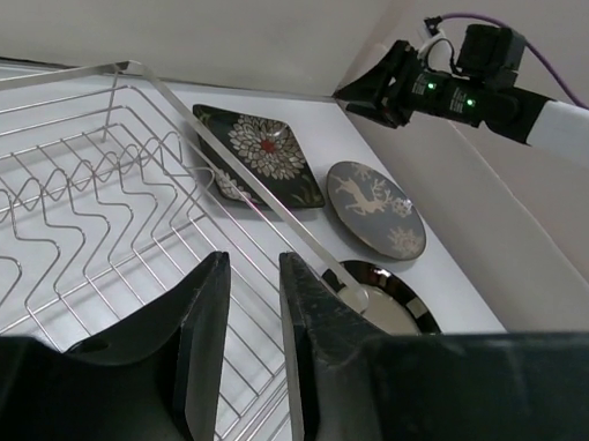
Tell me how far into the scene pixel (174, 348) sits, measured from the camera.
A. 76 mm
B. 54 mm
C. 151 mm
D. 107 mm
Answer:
A
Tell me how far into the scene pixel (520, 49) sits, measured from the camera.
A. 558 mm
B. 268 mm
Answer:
A
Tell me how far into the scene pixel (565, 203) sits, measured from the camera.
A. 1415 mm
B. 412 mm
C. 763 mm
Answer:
C
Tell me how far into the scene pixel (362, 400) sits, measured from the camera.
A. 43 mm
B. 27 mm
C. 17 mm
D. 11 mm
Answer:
A
